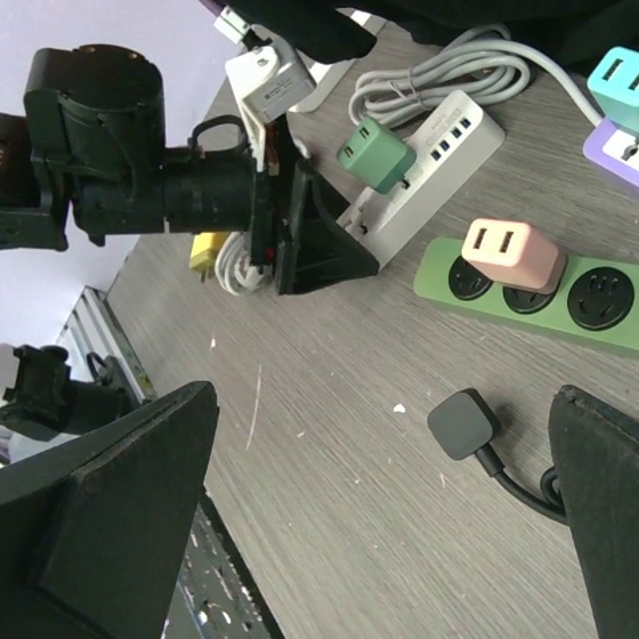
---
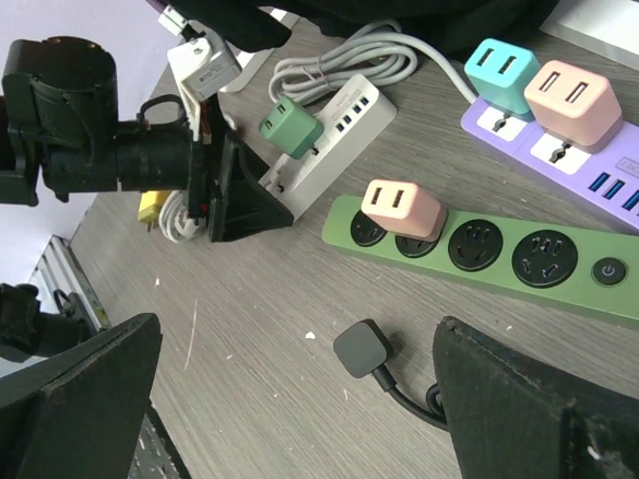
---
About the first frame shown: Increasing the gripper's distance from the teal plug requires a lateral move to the left.
